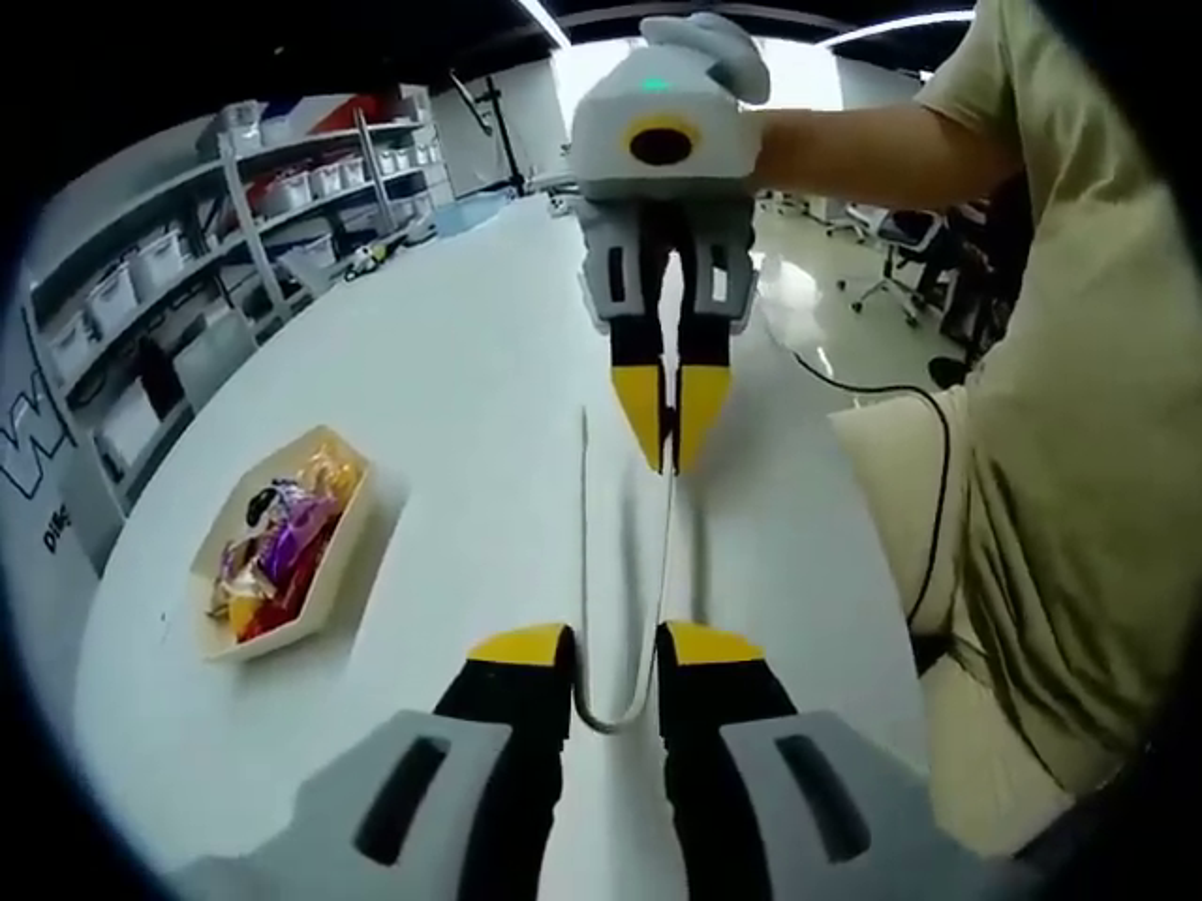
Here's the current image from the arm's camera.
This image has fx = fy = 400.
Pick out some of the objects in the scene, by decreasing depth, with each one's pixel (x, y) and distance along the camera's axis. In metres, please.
white plastic bin: [354, 173], 2.008 m
white plastic bin: [318, 254], 1.980 m
white plastic bin: [325, 181], 1.754 m
office chair: [906, 235], 1.351 m

